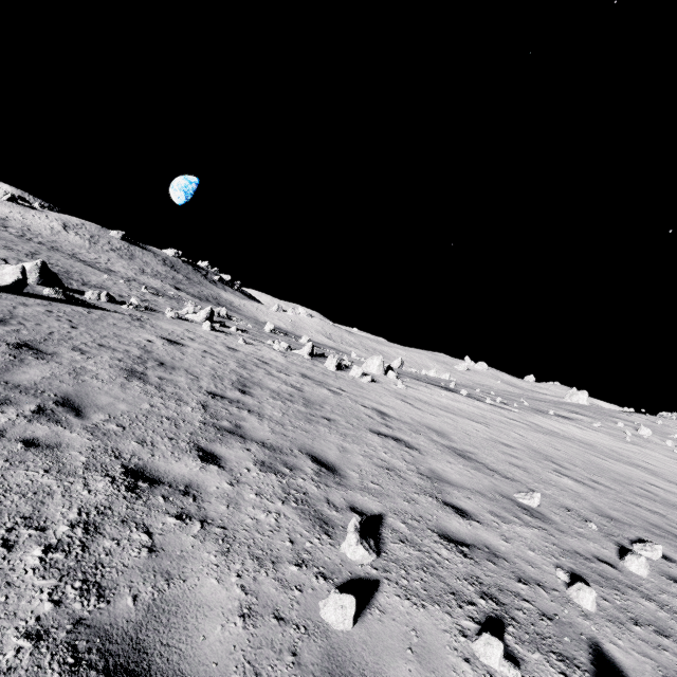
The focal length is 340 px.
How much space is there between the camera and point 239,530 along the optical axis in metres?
3.58

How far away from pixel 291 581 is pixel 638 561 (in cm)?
570

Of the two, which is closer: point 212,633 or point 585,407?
point 212,633

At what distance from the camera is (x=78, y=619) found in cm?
225

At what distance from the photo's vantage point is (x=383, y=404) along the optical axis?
12484mm

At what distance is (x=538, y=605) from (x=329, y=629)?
8.72 ft

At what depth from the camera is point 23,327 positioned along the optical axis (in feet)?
29.0

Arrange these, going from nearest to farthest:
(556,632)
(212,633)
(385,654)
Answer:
(212,633), (385,654), (556,632)

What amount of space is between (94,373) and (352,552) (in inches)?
252

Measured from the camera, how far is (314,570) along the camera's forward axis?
332 cm

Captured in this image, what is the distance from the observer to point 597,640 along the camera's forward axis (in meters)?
3.53

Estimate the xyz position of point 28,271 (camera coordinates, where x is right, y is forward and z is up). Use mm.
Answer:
(-15735, 17156, 3404)

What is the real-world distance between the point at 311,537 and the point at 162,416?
141 inches

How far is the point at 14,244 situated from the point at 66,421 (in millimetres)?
43494

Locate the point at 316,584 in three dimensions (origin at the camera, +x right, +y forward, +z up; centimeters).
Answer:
(-20, 316, -229)

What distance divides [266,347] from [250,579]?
1790cm

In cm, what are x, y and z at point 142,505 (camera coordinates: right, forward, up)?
(-204, 353, -174)

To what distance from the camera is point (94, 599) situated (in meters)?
2.41

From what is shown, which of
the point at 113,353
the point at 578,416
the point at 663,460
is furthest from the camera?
the point at 578,416

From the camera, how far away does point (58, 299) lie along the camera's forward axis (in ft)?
49.3

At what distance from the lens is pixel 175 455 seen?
15.5ft

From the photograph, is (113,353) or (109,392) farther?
(113,353)

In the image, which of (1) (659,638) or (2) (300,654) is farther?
(1) (659,638)
